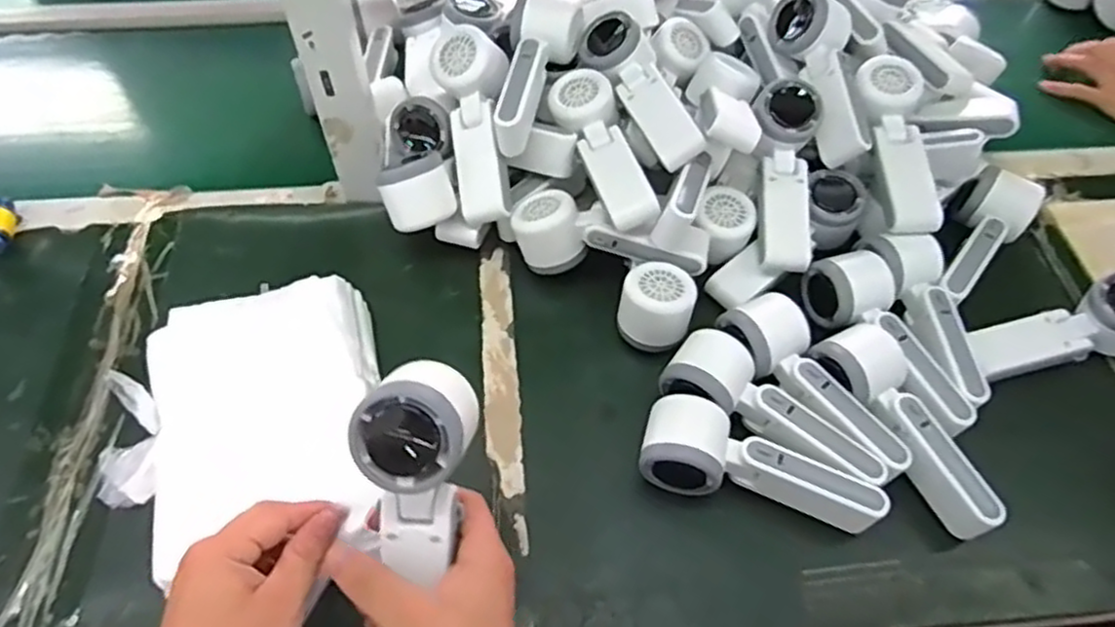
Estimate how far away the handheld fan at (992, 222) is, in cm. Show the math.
Opposite edges: (1025, 177), (945, 289)
Physical size: about 12.2 cm
Size in the image = sqrt((1025 - 945)^2 + (289 - 177)^2) = 138 px
Focal length: about 710 px
Distance = focal length * physical size / size in the image = 710 * 12.2 / 138 = 62.8 cm
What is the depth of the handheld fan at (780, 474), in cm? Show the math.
Opposite edges: (642, 439), (891, 503)
Physical size: about 18.3 cm
Size in the image = sqrt((891 - 642)^2 + (503 - 439)^2) = 257 px
Distance = focal length * physical size / size in the image = 710 * 18.3 / 257 = 50.6 cm
